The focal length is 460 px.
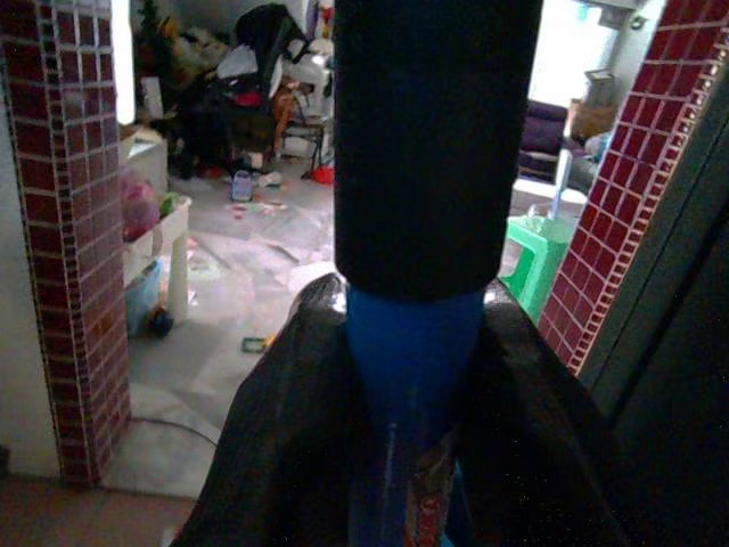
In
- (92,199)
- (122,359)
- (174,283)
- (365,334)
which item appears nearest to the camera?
(365,334)

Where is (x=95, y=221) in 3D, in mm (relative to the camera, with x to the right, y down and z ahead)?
(-438, -74, 750)

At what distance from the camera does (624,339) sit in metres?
0.771

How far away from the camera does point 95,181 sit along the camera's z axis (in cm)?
73.2

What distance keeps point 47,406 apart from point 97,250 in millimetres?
316

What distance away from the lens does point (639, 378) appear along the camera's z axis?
2.635ft

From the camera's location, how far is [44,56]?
58.7cm

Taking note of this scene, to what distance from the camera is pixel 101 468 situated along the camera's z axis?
0.918 meters

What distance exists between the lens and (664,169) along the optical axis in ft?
2.219

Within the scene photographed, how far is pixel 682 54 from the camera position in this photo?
68.7 centimetres

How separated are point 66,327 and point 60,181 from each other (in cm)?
24.9

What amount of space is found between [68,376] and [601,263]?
0.934 m

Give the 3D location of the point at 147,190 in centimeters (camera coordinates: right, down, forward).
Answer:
(-49.6, -17.4, 105.4)

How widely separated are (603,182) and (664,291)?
0.218m

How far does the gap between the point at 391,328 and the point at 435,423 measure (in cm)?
1.9

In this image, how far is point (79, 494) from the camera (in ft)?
2.975

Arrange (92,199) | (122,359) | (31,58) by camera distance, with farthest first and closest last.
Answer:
(122,359)
(92,199)
(31,58)

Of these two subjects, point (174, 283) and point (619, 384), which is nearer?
point (619, 384)

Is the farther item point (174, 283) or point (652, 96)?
point (174, 283)

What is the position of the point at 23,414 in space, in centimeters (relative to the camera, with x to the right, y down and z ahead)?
(-62.9, 27.0, 85.4)

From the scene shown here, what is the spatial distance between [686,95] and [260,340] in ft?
3.881

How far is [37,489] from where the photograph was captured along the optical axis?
903 millimetres

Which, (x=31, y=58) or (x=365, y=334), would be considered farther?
(x=31, y=58)
